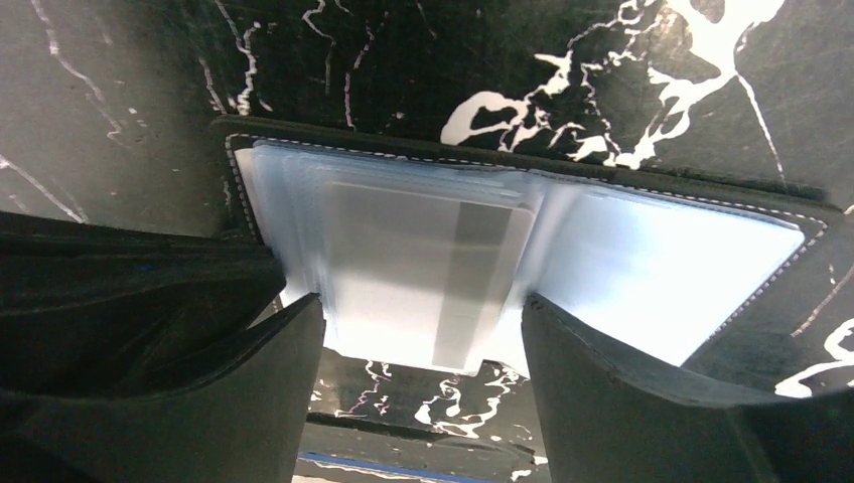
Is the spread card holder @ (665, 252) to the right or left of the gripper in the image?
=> Right
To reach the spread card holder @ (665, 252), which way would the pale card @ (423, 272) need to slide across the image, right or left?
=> Right
